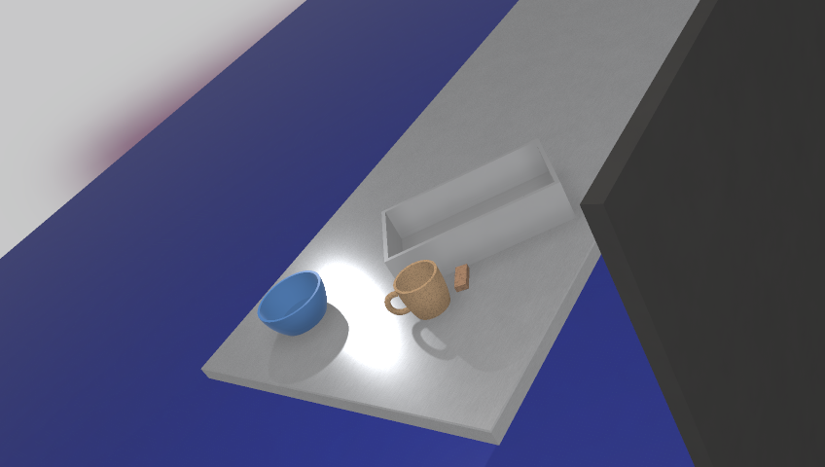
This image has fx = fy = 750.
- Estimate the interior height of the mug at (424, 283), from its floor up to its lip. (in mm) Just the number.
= 64
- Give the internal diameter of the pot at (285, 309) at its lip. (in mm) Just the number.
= 121
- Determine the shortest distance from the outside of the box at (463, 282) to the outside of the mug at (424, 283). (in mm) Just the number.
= 10
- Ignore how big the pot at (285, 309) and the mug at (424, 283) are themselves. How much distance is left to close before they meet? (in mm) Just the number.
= 162
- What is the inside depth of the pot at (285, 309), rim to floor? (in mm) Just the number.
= 48
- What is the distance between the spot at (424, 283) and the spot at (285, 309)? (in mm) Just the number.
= 313
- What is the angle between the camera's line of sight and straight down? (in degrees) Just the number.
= 61
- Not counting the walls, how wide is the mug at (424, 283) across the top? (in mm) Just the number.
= 68
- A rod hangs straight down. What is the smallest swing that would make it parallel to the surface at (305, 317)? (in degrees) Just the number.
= 16
